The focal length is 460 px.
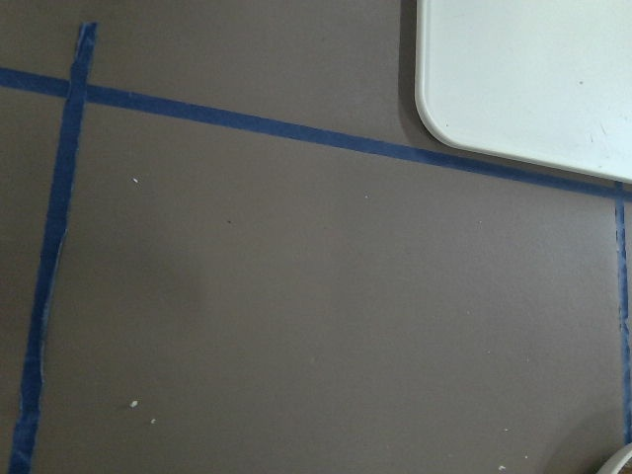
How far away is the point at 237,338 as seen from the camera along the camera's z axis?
0.827 ft

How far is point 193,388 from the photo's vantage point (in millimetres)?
241

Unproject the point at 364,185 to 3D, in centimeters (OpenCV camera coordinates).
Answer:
(3.1, -3.5, 29.1)

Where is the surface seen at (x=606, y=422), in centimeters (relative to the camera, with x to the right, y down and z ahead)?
(21.8, 13.7, 34.2)

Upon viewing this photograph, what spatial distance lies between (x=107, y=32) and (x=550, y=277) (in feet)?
1.08

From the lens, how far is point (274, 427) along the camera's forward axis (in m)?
0.25

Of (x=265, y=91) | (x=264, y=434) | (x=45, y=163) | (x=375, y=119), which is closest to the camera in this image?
(x=45, y=163)

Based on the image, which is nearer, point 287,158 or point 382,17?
point 287,158

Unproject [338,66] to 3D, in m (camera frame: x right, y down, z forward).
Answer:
(0.014, -0.111, 0.294)

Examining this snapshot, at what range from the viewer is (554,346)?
332 millimetres

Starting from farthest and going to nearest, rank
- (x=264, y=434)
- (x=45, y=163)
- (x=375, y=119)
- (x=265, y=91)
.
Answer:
(x=375, y=119)
(x=265, y=91)
(x=264, y=434)
(x=45, y=163)

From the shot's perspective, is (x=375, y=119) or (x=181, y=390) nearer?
(x=181, y=390)

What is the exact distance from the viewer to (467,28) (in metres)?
0.34

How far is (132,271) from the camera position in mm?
237

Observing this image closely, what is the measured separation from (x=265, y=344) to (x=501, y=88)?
0.824ft

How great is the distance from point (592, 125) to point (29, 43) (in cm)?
39.3

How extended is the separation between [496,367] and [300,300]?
14.8 centimetres

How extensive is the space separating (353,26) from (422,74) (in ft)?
0.18

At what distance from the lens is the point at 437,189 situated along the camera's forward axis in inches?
12.24

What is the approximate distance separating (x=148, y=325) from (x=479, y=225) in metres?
0.22

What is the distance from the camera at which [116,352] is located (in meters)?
0.23

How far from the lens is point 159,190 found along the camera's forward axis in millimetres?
246

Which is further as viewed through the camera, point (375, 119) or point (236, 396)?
point (375, 119)
